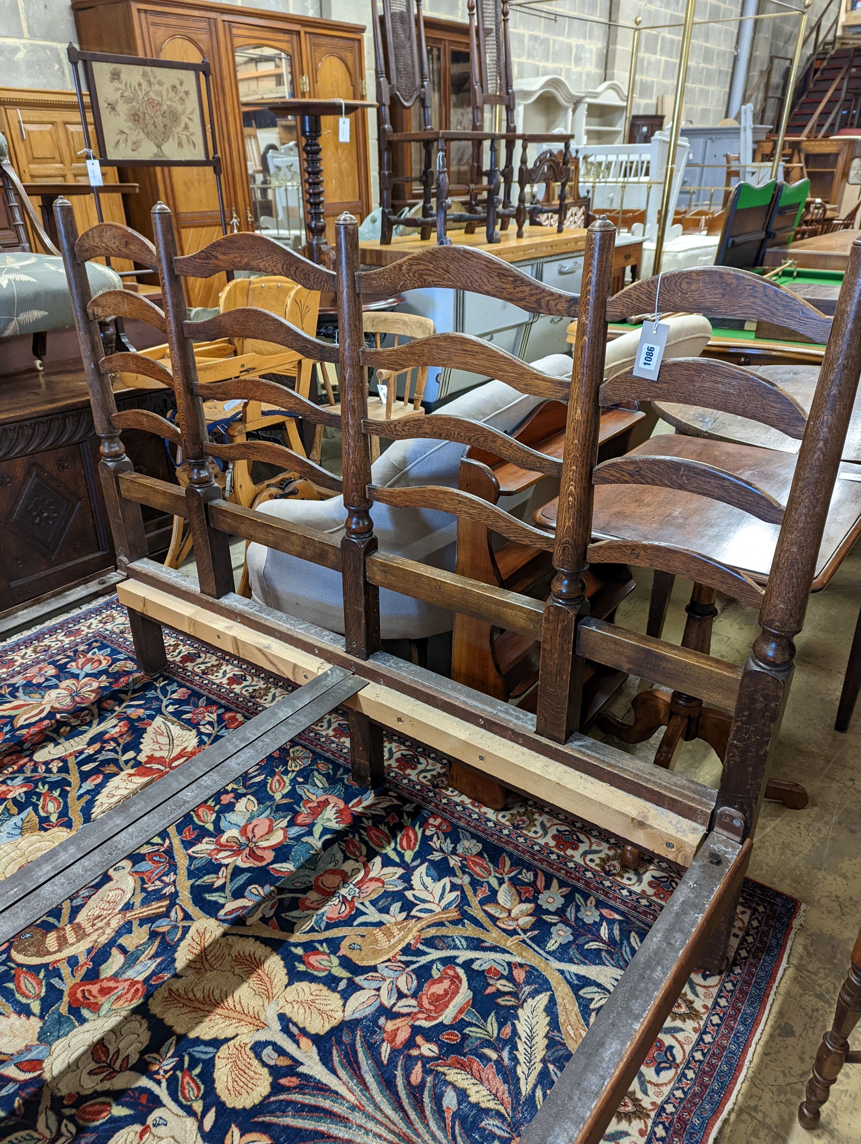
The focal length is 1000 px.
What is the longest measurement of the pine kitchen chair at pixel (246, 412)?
about 0.93 m
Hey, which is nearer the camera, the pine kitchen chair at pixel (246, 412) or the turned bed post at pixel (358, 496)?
the turned bed post
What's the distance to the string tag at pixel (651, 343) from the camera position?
about 1.46 m
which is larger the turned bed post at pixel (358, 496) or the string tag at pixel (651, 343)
the turned bed post
